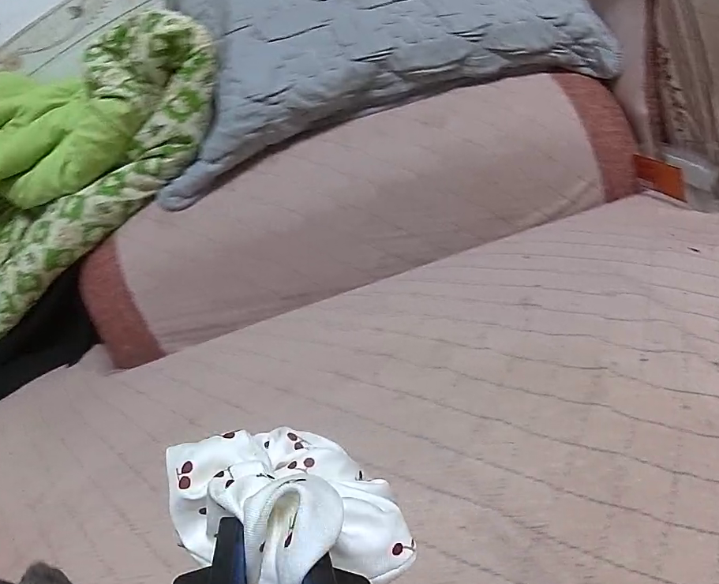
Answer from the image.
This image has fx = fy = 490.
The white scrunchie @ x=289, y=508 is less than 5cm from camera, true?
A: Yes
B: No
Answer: B
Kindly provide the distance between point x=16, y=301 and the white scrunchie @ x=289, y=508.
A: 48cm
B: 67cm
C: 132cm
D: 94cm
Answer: B
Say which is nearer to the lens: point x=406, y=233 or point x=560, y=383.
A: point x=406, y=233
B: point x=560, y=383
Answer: B
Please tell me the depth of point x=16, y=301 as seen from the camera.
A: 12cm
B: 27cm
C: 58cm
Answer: C
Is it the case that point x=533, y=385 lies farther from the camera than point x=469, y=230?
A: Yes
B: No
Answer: B
